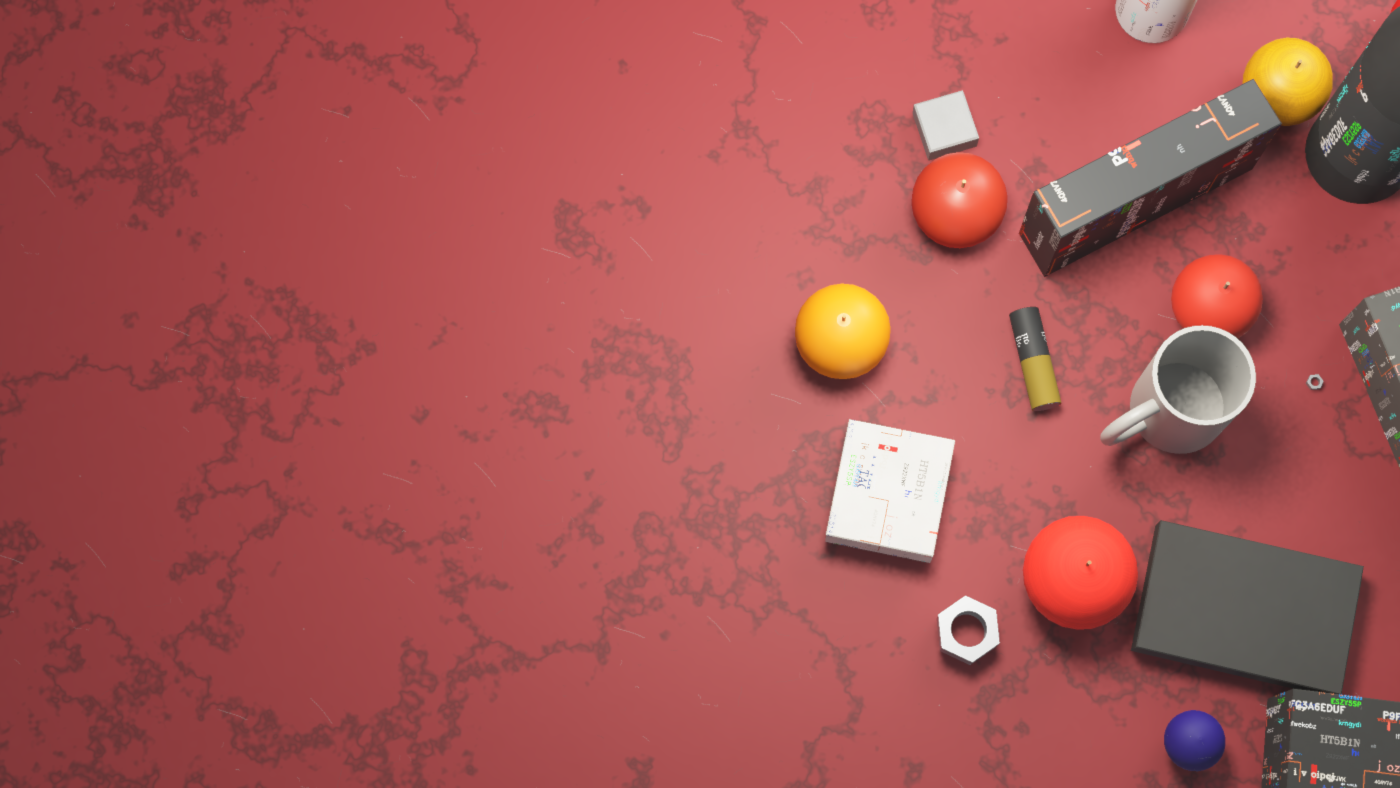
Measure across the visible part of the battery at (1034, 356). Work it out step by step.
Actual size ≈ 7.3 cm
Edge pixels: (1022, 308), (1047, 409)
Apparent size = √((1047 − 1022)² + (409 − 308)²) = 104 px
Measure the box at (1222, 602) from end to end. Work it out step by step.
Actual size ≈ 13.9 cm
Edge pixels: (1144, 585), (1351, 632)
Apparent size = √((1351 − 1144)² + (632 − 585)²) = 212 px
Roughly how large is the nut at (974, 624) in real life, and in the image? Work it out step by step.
Actual size ≈ 4.5 cm
Edge pixels: (940, 649), (995, 610)
Apparent size = √((995 − 940)² + (649 − 610)²) = 67 px
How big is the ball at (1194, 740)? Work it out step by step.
Actual size ≈ 3.9 cm
Edge pixels: (1173, 719), (1216, 762)
Apparent size = √((1216 − 1173)² + (762 − 719)²) = 61 px
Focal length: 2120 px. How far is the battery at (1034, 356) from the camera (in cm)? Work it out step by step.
Depth = focal length × actual size ÷ apparent size = 2120 × 7.3 ÷ 104 = 148.8 cm
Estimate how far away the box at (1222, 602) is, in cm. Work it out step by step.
Depth = focal length × actual size ÷ apparent size = 2120 × 13.9 ÷ 212 = 139.0 cm
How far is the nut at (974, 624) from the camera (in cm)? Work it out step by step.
Depth = focal length × actual size ÷ apparent size = 2120 × 4.5 ÷ 67 = 142.4 cm
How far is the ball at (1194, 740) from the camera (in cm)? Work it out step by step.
Depth = focal length × actual size ÷ apparent size = 2120 × 3.9 ÷ 61 = 135.5 cm
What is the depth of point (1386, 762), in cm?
133.6
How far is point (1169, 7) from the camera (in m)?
1.47
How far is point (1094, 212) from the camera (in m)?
1.41
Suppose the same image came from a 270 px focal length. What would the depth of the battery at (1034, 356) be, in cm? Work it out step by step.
Depth = focal length × actual size ÷ apparent size = 270 × 7.3 ÷ 104 = 19.0 cm
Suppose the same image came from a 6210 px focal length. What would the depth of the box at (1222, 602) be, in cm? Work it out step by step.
Depth = focal length × actual size ÷ apparent size = 6210 × 13.9 ÷ 212 = 407.2 cm
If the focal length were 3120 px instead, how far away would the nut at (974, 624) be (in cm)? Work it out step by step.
Depth = focal length × actual size ÷ apparent size = 3120 × 4.5 ÷ 67 = 209.6 cm
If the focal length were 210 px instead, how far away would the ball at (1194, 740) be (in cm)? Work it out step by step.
Depth = focal length × actual size ÷ apparent size = 210 × 3.9 ÷ 61 = 13.4 cm
